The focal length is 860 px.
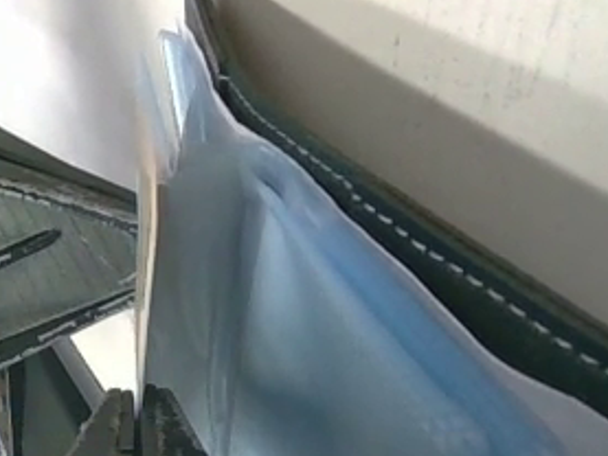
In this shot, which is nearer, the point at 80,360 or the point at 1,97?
the point at 80,360

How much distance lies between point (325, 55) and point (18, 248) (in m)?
0.09

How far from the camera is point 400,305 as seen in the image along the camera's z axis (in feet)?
0.39

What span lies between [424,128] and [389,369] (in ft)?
0.16

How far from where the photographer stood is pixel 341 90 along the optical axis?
167 mm

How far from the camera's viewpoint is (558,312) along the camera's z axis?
0.11m

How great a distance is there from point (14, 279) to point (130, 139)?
2.68 inches

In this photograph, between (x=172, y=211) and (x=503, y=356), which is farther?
(x=172, y=211)

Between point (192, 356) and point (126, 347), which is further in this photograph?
point (126, 347)

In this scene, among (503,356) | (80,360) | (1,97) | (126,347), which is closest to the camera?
(503,356)

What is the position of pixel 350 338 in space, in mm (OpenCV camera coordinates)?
(6, 16, 122)

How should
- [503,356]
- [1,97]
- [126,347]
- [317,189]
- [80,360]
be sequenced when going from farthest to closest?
[1,97] > [80,360] > [126,347] > [317,189] > [503,356]

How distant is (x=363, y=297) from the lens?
0.12 m

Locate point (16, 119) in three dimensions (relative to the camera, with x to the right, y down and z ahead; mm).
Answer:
(-128, -49, 373)

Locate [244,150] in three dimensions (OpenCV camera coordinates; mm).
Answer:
(-10, -13, 144)

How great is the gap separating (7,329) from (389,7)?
125 millimetres

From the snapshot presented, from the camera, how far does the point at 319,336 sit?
0.418 feet

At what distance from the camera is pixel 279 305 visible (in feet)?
0.44

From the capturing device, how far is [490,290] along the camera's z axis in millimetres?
115

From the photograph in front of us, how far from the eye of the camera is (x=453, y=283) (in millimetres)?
119

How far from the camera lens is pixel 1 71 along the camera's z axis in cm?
38.5

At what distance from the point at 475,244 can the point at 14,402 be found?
329 millimetres

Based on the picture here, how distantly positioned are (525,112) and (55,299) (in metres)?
0.13
